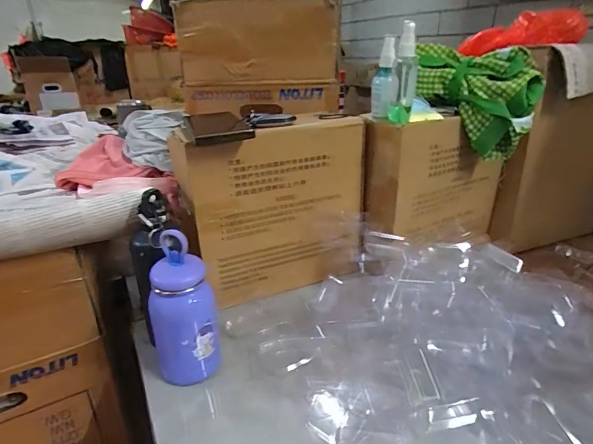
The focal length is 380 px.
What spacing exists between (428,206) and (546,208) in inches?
12.44

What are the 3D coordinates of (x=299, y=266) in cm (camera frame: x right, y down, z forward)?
(0.6, 7.5, 64.3)

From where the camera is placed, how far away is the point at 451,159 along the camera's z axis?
641 mm

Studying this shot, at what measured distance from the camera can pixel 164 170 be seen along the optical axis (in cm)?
63.9

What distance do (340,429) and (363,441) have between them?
0.087 feet

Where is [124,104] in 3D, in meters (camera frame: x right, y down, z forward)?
(-0.411, -0.282, 0.915)

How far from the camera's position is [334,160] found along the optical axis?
59.8 centimetres

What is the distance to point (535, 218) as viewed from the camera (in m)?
0.771

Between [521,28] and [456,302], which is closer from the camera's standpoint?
[456,302]

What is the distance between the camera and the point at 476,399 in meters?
0.422

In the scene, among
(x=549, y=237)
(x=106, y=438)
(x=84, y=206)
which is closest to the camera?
(x=84, y=206)

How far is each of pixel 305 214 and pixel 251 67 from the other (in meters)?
0.335

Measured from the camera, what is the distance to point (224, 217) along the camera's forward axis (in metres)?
0.559

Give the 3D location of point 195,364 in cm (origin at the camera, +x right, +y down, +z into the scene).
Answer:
(-12.3, 17.3, 46.5)

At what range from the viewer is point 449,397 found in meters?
0.429

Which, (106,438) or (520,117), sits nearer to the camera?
(520,117)

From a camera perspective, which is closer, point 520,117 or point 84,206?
point 84,206

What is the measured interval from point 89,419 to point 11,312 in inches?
9.39

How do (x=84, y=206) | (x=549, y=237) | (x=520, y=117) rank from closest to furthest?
(x=84, y=206) → (x=520, y=117) → (x=549, y=237)

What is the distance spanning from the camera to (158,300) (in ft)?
1.423

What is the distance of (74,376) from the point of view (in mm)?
579

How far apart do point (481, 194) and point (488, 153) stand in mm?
132

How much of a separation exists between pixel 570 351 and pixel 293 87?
2.057 feet
